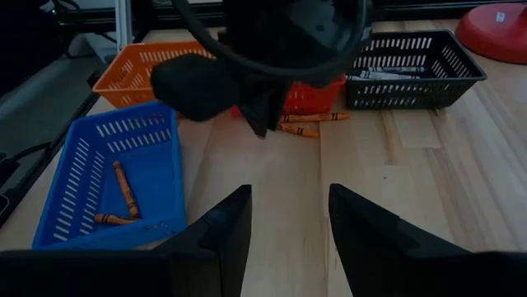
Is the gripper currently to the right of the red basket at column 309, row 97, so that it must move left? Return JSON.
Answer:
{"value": false}
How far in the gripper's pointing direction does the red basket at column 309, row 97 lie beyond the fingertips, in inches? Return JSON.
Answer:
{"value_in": 8.8}
